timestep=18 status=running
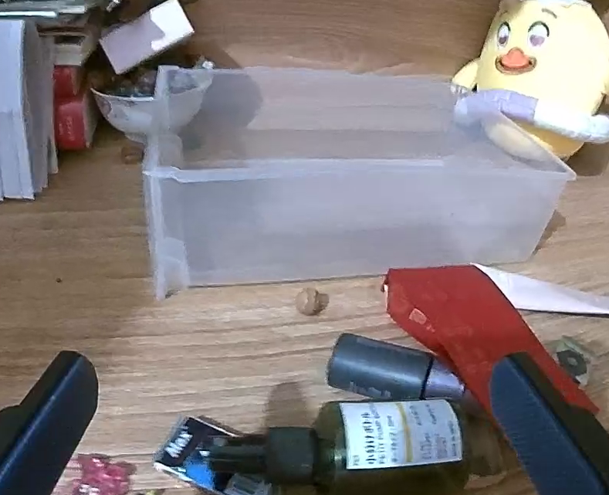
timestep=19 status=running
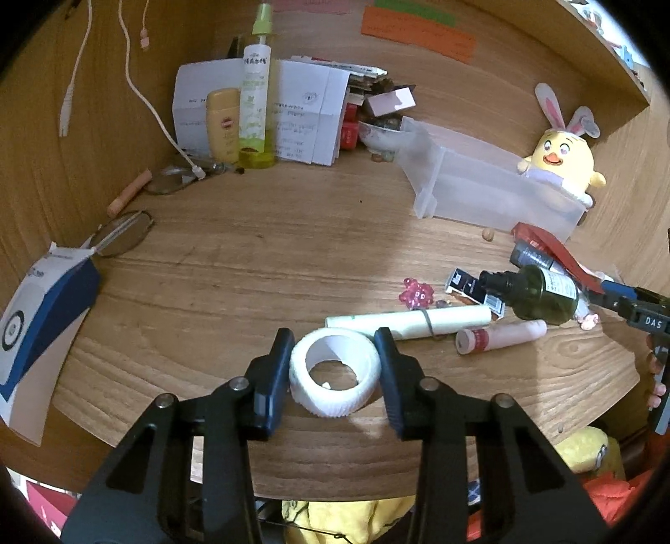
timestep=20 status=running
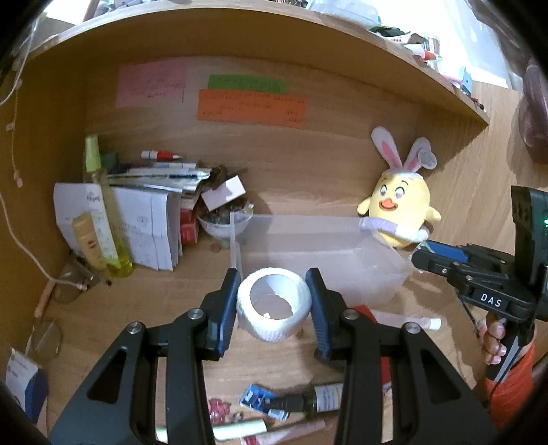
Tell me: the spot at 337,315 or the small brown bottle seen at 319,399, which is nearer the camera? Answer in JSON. {"value": "spot at 337,315"}
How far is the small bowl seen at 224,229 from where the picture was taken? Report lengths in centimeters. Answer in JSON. {"value_cm": 35.2}
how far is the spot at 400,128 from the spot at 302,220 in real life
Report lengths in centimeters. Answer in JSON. {"value_cm": 36.0}
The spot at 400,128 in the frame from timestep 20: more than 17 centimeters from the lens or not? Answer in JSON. {"value": true}
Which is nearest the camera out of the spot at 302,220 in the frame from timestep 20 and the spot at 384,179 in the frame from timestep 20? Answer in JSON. {"value": "spot at 302,220 in the frame from timestep 20"}
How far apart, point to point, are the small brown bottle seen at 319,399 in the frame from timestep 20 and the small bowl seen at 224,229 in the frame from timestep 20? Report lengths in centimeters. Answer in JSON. {"value_cm": 28.9}
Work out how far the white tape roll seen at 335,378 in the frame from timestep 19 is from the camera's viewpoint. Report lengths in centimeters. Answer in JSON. {"value_cm": 12.1}
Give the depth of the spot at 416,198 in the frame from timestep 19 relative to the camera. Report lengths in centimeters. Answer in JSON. {"value_cm": 25.6}
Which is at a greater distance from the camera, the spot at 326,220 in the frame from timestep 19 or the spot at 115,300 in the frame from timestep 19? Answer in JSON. {"value": "spot at 326,220 in the frame from timestep 19"}
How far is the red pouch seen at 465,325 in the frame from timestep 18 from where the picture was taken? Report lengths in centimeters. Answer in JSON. {"value_cm": 21.3}
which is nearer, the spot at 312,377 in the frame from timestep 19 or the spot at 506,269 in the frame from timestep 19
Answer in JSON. {"value": "spot at 312,377 in the frame from timestep 19"}
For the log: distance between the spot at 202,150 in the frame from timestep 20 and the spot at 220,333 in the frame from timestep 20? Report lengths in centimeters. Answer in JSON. {"value_cm": 37.5}
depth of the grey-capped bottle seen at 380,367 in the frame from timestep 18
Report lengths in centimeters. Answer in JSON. {"value_cm": 19.9}
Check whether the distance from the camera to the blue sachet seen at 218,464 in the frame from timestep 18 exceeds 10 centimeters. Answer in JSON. {"value": true}
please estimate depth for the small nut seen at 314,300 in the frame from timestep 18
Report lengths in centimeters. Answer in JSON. {"value_cm": 25.0}
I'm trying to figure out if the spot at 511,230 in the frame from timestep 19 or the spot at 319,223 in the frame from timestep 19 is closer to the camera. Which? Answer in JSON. {"value": "spot at 319,223 in the frame from timestep 19"}
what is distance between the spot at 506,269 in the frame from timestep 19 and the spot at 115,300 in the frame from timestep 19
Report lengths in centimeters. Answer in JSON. {"value_cm": 33.0}
